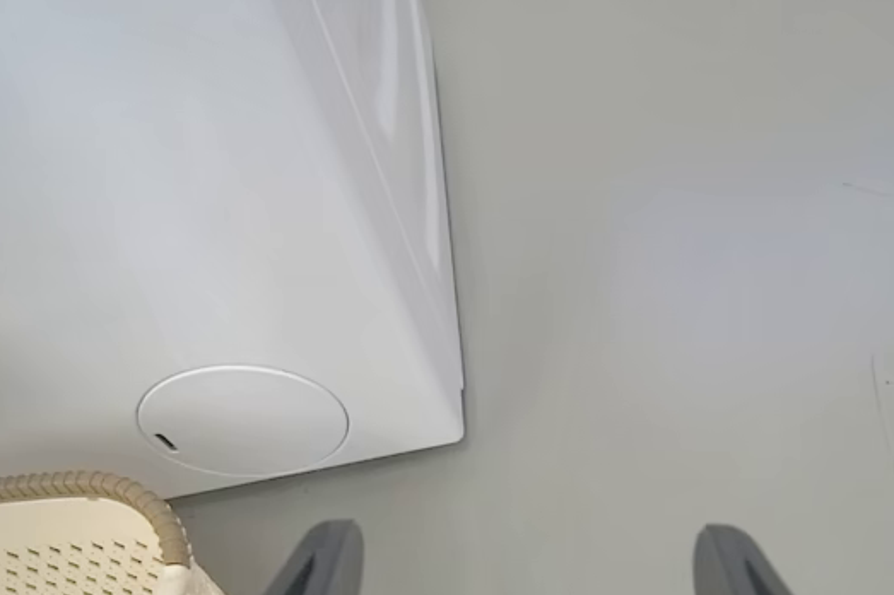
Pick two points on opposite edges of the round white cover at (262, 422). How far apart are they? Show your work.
Actual span ≈ 10.8 cm
Edge pixels: (137, 422), (349, 422)
Apparent span = 349 - 137 = 212 px
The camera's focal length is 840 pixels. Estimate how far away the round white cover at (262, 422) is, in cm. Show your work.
Depth = focal length * actual span / apparent span = 840 * 10.8 / 212 = 42.8 cm
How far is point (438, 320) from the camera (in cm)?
44.0
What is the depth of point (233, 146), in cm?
29.4
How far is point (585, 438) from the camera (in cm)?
47.7
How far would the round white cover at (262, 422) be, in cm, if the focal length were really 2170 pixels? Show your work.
Depth = focal length * actual span / apparent span = 2170 * 10.8 / 212 = 110.5 cm
